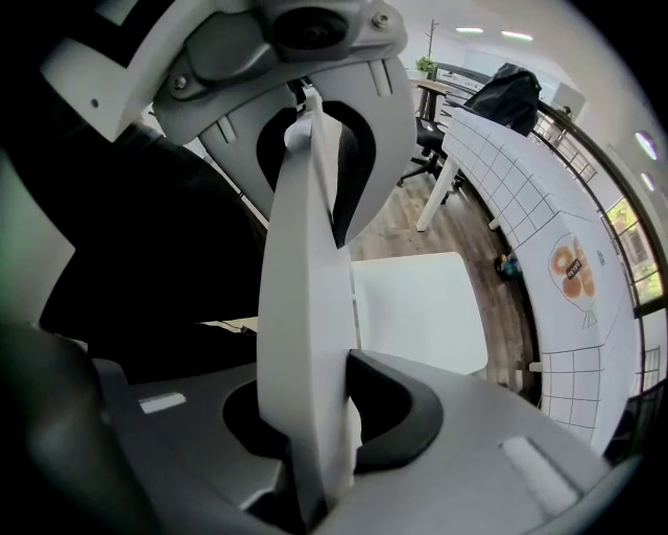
The spot at (306, 217) lies at roughly 0.055 m from the camera.
Measured from the camera, the spot at (459, 205) is 1.048 m away.
Relative to the camera, the spot at (309, 401) sits at a depth of 0.039 m.
Of the spot at (394, 231) and the spot at (344, 166), the one with the larger depth is the spot at (394, 231).
In this photo, of the spot at (269, 309) and the spot at (405, 200), the more distant one is the spot at (405, 200).
